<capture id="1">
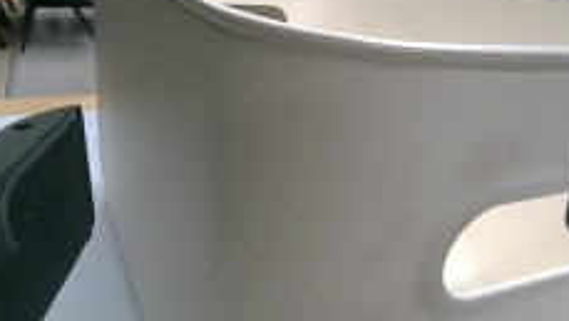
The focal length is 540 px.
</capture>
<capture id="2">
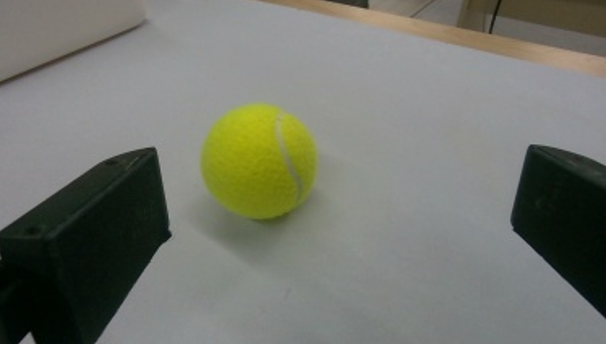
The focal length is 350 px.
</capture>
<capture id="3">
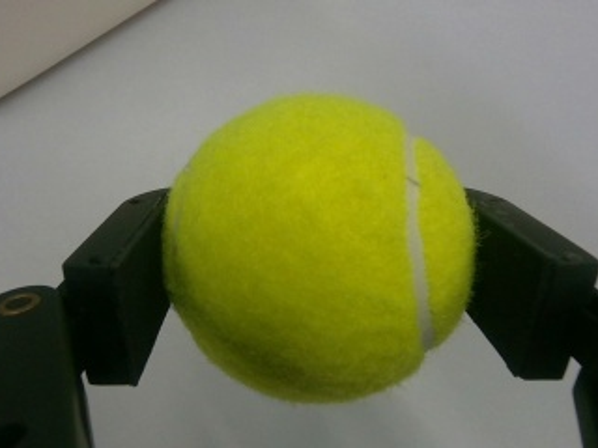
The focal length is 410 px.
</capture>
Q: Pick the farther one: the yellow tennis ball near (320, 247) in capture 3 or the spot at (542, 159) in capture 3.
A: the spot at (542, 159) in capture 3
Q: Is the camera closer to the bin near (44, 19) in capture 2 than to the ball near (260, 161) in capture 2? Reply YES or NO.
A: NO
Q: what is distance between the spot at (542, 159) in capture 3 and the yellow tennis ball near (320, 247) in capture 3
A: ~0.20 m
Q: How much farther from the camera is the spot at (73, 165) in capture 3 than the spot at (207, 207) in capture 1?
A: 0.09 m
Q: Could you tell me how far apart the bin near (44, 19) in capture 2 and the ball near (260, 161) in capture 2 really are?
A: ~0.32 m
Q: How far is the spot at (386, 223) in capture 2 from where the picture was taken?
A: ~0.21 m
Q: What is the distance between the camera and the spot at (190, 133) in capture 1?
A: ~0.14 m
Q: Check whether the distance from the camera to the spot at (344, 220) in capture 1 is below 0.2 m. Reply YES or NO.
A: YES
